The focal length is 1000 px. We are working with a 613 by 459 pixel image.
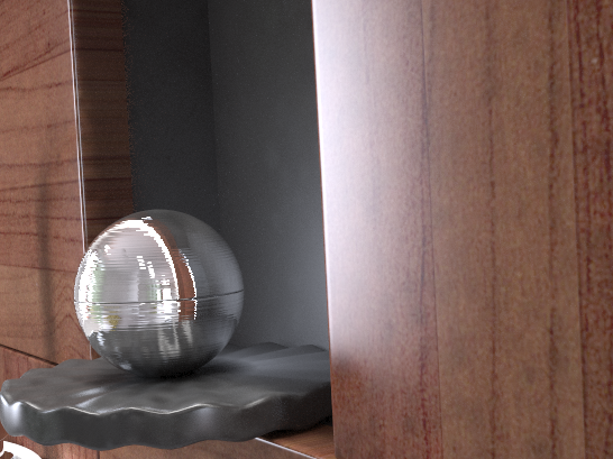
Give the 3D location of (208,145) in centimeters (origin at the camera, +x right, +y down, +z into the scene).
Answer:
(-8, -7, 80)

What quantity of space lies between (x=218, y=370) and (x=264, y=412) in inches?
3.7

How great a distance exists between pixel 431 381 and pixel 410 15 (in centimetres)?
15

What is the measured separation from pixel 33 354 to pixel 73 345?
11 centimetres

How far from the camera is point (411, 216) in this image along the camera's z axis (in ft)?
1.36

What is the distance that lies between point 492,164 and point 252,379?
25 centimetres

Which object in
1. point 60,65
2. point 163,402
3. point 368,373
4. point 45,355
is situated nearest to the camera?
point 368,373

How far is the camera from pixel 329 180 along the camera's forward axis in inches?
18.3

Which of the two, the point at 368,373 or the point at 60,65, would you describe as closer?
the point at 368,373

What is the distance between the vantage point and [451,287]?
397mm

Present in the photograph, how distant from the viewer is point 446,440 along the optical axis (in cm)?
41

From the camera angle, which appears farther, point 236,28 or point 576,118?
point 236,28

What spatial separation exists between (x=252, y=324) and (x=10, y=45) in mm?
328

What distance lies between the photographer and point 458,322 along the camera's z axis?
0.39 m

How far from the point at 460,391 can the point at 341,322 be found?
0.28 ft

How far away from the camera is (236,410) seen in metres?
0.52

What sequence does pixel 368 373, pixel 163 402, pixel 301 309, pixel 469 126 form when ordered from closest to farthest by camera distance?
pixel 469 126 → pixel 368 373 → pixel 163 402 → pixel 301 309

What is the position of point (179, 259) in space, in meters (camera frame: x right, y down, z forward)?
(-0.07, 0.02, 0.57)

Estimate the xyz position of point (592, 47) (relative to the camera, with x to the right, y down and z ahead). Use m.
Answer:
(0.09, -0.06, 0.33)

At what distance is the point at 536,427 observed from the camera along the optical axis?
363mm

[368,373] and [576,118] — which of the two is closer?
[576,118]

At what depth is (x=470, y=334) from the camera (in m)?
0.39

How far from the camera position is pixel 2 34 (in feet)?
2.88
